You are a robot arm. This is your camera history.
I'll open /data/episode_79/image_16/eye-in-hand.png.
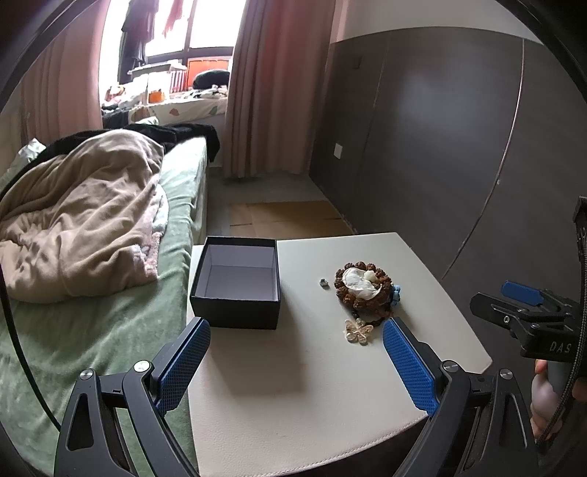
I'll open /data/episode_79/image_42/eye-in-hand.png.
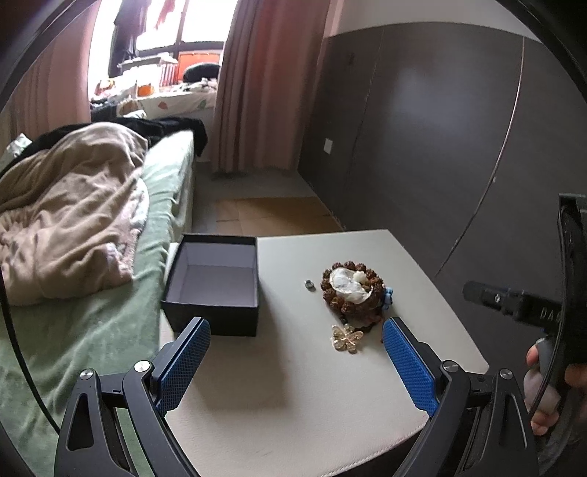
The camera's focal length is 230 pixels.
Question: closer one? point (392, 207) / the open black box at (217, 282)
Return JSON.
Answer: {"result": "open black box at (217, 282)"}

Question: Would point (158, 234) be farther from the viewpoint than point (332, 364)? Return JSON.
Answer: {"result": true}

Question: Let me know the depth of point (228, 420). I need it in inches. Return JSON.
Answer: {"result_in": 6.6}

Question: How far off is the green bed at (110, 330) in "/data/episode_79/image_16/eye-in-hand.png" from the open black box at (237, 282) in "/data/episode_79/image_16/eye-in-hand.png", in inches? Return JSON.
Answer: {"result_in": 8.2}

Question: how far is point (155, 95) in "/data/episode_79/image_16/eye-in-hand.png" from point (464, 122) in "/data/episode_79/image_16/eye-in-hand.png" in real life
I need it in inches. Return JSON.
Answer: {"result_in": 80.4}

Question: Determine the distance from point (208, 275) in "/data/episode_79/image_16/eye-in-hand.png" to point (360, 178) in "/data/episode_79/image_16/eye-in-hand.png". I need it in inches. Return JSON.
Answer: {"result_in": 41.5}

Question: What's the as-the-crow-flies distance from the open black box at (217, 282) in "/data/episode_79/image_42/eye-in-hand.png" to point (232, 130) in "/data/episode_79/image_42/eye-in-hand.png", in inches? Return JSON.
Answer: {"result_in": 53.6}

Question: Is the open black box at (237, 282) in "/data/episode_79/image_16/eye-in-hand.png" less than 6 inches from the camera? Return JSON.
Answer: {"result": false}

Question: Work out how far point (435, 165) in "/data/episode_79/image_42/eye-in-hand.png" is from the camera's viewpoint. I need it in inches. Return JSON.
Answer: {"result_in": 25.1}

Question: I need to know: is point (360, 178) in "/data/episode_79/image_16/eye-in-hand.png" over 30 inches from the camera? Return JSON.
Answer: {"result": true}

